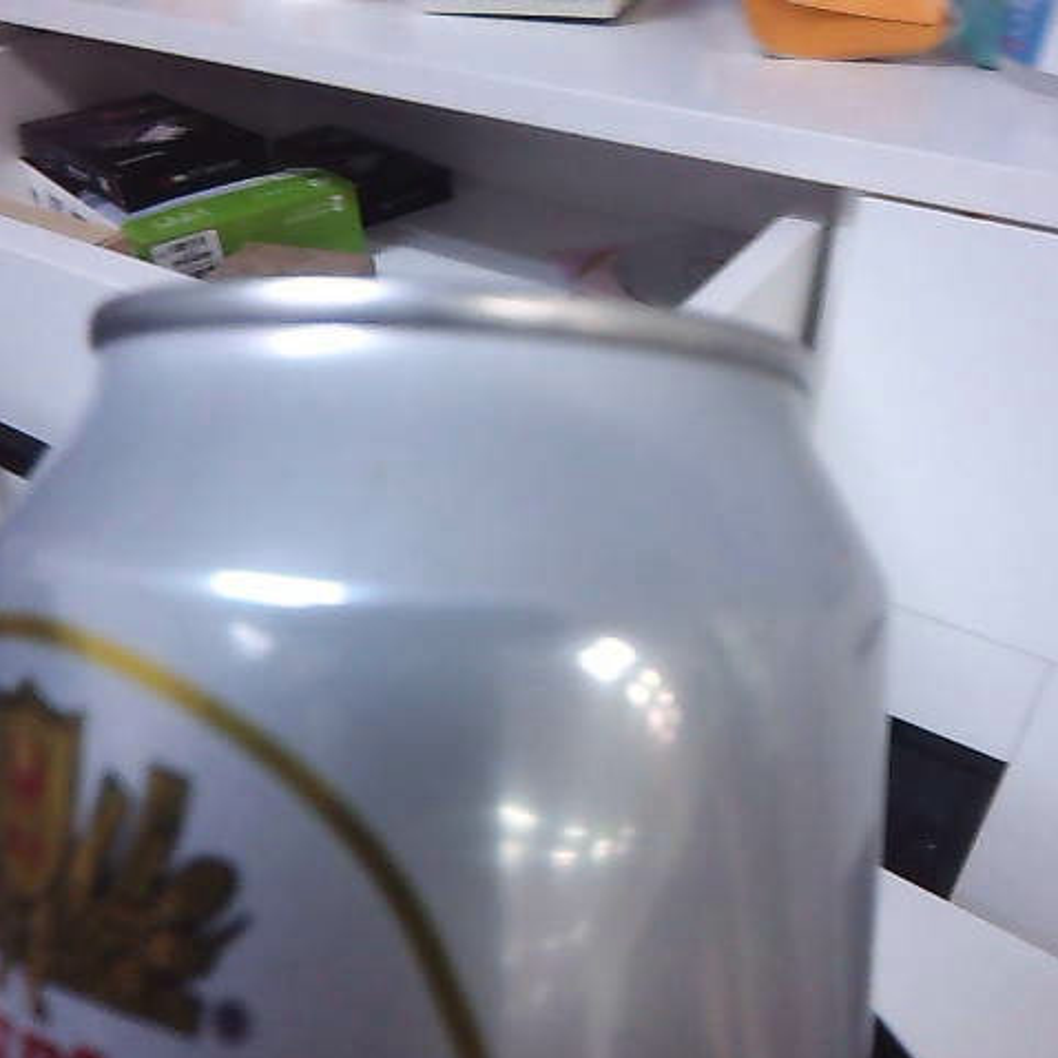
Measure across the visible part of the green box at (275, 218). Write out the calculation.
Real size ~ 12.3 cm
Edges: (129, 240), (356, 207)
Apparent size = sqrt((356 - 129)**2 + (240 - 207)**2) = 229 px
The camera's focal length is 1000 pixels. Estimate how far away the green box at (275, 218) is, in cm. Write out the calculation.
Depth = focal length * real size / apparent size = 1000 * 12.3 / 229 = 53.7 cm
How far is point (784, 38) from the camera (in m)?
0.460
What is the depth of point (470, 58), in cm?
47.4
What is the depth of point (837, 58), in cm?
46.2
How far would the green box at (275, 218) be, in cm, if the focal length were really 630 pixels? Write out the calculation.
Depth = focal length * real size / apparent size = 630 * 12.3 / 229 = 33.8 cm
